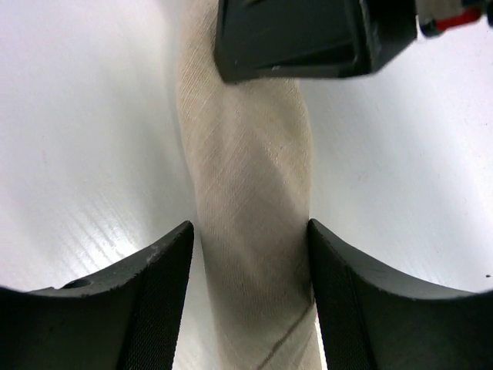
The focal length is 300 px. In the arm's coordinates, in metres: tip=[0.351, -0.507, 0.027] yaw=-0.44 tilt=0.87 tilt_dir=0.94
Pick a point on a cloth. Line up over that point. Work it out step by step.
Cloth: pixel (247, 136)
Going straight down, the gripper lands at: (247, 224)
Error right in the picture ~ -0.004 m
Error up in the picture ~ 0.040 m
Picture right, in the arm's axes = (cos(yaw), sin(yaw)) = (cos(-0.44), sin(-0.44)) = (0.905, -0.426)
Picture up, in the arm's axes = (-sin(yaw), cos(yaw)) = (0.426, 0.905)
Move = error right * picture right + error up * picture up = -0.004 * (0.905, -0.426) + 0.040 * (0.426, 0.905) = (0.013, 0.038) m
Goal = tip + move = (0.351, -0.507) + (0.013, 0.038) = (0.364, -0.469) m
Distance to move = sqrt(0.013**2 + 0.038**2) = 0.040 m
Lined up to begin with (within 0.02 m)? 0.040 >= 0.02, so no
